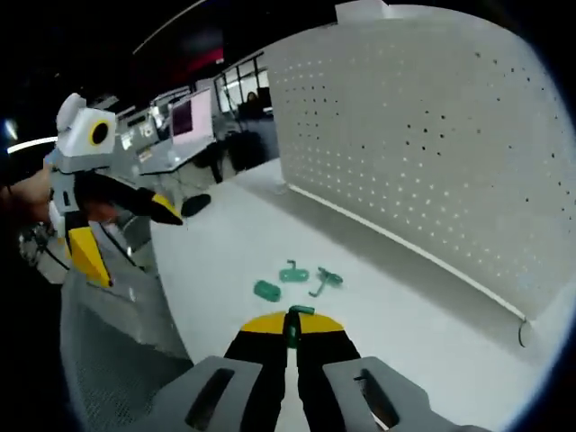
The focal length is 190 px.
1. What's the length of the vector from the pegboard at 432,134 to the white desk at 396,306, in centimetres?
They're about 24.1 centimetres apart.
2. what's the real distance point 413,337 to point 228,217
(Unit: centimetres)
Estimated: 43.8 centimetres.
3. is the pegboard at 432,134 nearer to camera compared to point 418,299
Yes
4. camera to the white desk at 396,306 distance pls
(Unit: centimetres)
22.1 centimetres, roughly.
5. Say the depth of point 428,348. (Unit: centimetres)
Point 428,348 sits about 15.7 centimetres away.
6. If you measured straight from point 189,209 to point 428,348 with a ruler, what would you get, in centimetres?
It comes to 58.2 centimetres.
